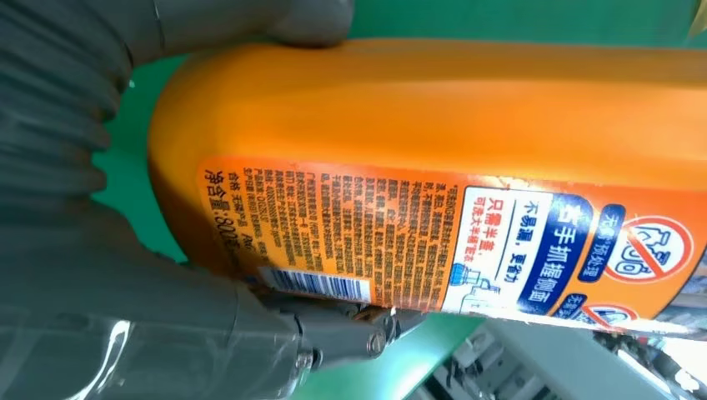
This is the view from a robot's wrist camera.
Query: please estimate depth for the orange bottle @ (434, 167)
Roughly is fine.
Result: Approx. 0.08 metres.
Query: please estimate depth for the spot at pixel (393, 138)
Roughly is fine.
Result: Approx. 0.08 metres.
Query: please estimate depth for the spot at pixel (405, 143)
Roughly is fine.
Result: Approx. 0.08 metres.
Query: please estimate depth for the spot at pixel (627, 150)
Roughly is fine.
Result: Approx. 0.07 metres.
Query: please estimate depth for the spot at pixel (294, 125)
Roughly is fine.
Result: Approx. 0.08 metres.
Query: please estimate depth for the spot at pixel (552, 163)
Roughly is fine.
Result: Approx. 0.07 metres.
